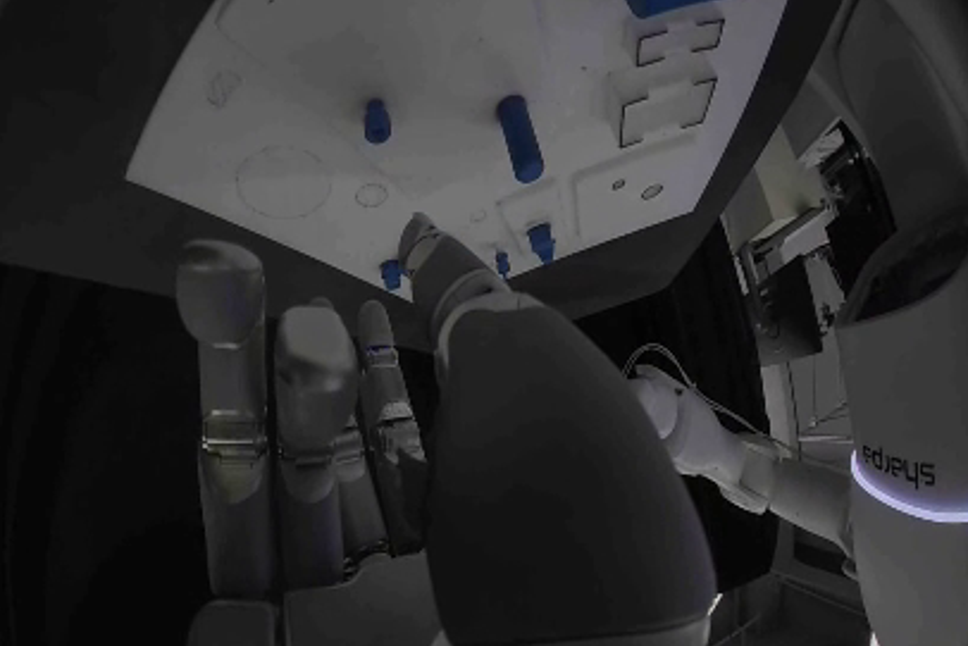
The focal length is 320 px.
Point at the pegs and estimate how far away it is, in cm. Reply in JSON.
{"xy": [516, 134], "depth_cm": 14.3}
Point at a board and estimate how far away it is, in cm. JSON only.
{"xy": [482, 10], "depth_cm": 9.9}
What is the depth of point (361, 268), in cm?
30.0
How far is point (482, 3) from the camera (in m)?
0.096
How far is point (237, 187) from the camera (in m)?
0.161
